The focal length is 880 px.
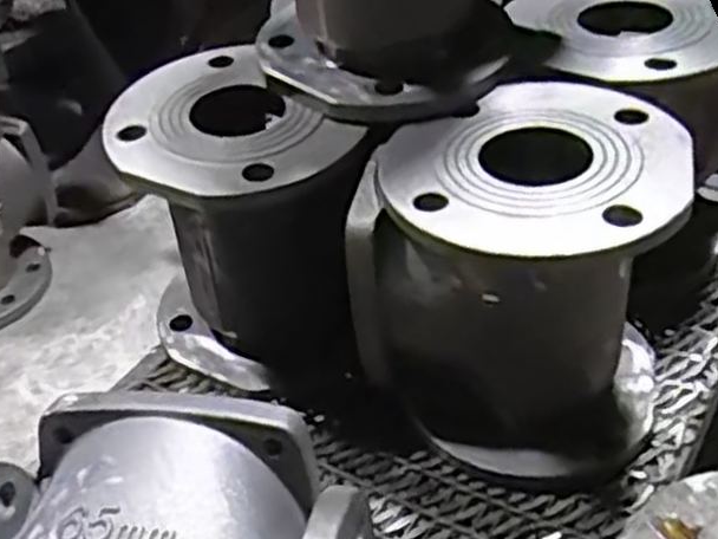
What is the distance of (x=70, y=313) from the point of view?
104.3 cm

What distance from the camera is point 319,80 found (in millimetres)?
576

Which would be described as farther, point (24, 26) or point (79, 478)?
point (24, 26)

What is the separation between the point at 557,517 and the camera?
0.562m

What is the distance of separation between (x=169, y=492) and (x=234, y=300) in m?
0.247

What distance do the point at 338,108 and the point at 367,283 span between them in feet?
0.384

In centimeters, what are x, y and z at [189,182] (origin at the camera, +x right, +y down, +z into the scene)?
(-10.4, -5.3, 53.9)

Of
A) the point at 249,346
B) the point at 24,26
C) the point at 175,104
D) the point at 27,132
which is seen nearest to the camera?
the point at 175,104

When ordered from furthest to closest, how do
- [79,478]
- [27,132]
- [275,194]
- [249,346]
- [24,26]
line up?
[24,26] → [27,132] → [249,346] → [275,194] → [79,478]

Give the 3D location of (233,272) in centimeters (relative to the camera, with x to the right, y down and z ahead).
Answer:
(-9.1, 0.2, 63.3)

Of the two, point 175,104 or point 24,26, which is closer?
point 175,104

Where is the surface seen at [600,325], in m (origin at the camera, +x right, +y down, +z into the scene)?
(0.146, 0.034, 0.542)

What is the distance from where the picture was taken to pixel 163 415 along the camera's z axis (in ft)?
1.488

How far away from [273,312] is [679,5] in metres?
0.361

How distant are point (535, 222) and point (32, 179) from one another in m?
0.770

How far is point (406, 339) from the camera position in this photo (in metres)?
0.564

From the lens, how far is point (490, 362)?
558mm

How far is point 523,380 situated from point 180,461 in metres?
0.238

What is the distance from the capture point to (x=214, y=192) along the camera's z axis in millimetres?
527

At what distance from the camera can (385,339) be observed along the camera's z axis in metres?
0.568

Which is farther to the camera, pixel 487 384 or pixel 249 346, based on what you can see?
pixel 249 346

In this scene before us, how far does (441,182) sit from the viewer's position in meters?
0.512

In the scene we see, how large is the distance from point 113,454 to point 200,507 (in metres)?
0.057
